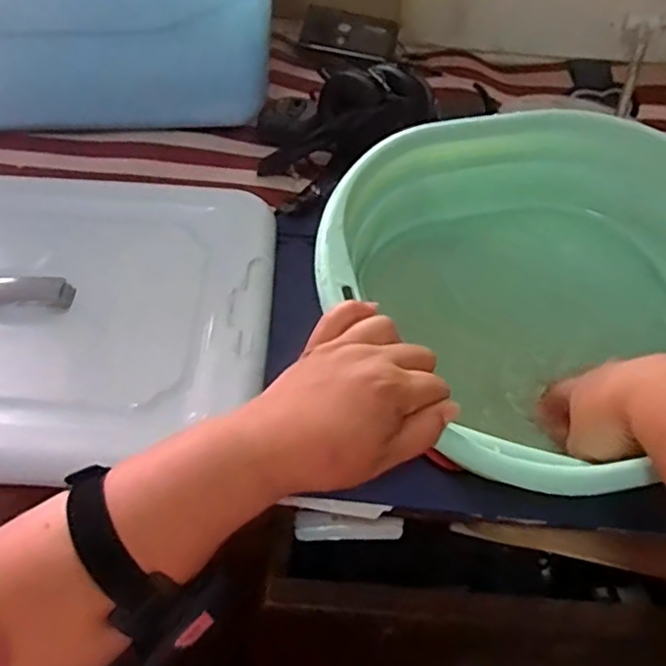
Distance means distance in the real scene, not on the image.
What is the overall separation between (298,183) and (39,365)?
32.6cm

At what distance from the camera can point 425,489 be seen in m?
0.479

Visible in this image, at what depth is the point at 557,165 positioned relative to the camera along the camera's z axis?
1.816ft

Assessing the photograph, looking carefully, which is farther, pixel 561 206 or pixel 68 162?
pixel 68 162

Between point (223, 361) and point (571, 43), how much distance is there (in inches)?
22.17

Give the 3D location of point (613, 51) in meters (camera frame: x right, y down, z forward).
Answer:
(0.318, -0.323, 0.751)

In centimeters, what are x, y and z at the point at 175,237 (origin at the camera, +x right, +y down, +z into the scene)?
(-14.7, -8.9, 58.2)

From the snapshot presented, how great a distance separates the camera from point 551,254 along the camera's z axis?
57.7 cm

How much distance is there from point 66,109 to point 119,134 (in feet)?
0.223

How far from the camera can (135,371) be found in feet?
1.669

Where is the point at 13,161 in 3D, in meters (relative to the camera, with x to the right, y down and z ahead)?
(-0.355, -0.189, 0.683)

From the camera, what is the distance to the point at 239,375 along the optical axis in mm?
508

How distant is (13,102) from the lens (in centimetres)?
70.6

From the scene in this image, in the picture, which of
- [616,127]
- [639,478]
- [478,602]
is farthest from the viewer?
[616,127]

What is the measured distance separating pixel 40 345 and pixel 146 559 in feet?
0.882

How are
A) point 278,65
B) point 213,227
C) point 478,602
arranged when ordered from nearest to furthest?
point 478,602 < point 213,227 < point 278,65

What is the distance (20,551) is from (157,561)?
0.068 metres

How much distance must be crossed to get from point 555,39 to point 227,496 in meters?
0.671

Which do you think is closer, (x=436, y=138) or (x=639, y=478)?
(x=639, y=478)

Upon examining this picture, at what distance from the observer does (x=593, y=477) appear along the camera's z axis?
38.2 centimetres

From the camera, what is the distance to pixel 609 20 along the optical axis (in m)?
0.725

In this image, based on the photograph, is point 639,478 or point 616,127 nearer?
point 639,478

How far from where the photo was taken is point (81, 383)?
0.500 meters
